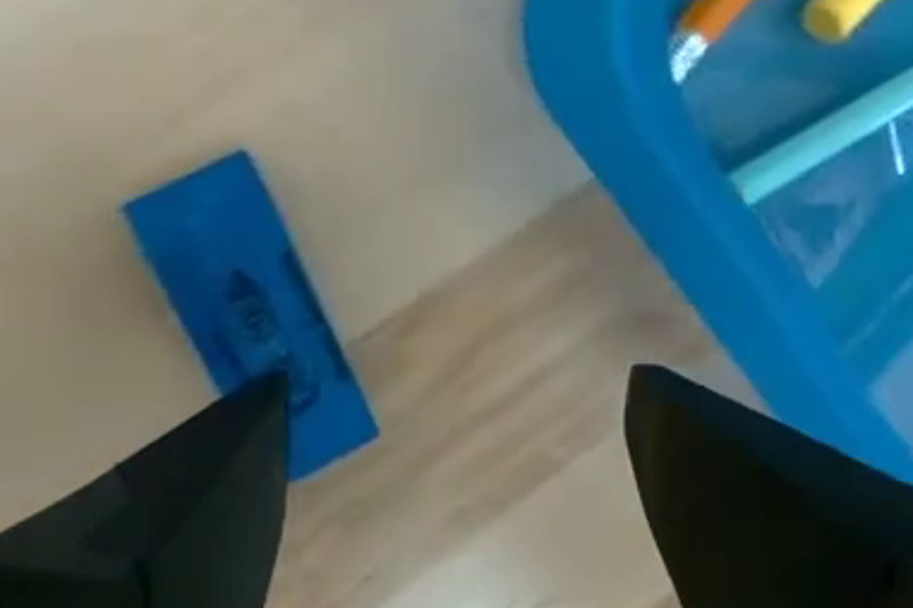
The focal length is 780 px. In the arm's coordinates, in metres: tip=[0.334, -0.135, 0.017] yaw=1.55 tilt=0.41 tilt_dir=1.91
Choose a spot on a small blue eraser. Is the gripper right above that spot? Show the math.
Small blue eraser: pixel (240, 319)
Where the gripper would land: (384, 347)
Offset right in the image ≈ -0.025 m
Offset up in the image ≈ 0.008 m
Image right, in the arm's axes = (cos(yaw), sin(yaw)) = (cos(1.55), sin(1.55)) = (0.021, 1.000)
Image up, in the arm's axes = (-sin(yaw), cos(yaw)) = (-1.000, 0.021)
Move = offset right · image right + offset up · image up = -0.025 · (0.021, 1.000) + 0.008 · (-1.000, 0.021) = (-0.009, -0.025) m
New position = tip + move = (0.334, -0.135) + (-0.009, -0.025) = (0.325, -0.160) m
Length of the move = √((-0.009)² + (-0.025)²) = 0.027 m
Lined up (within 0.02 m)? 0.027 ≥ 0.02, so no
